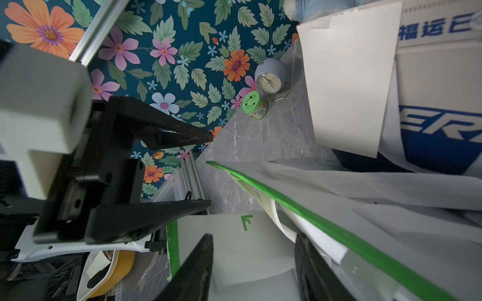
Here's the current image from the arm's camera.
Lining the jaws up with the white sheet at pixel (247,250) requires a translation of 0.00 metres to the left and 0.09 metres down.
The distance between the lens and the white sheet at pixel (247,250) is 0.19 metres.
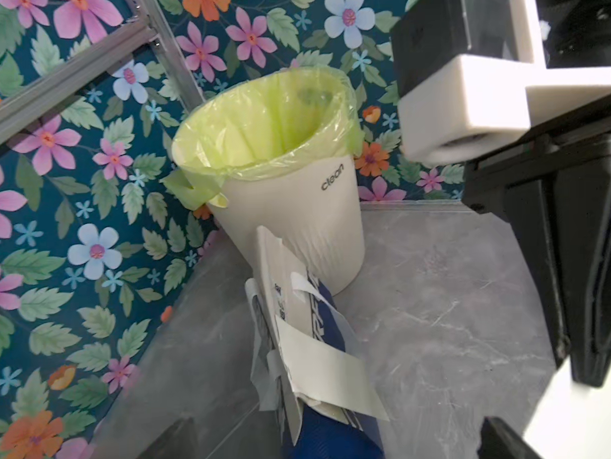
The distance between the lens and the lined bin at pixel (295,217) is 0.48 metres.
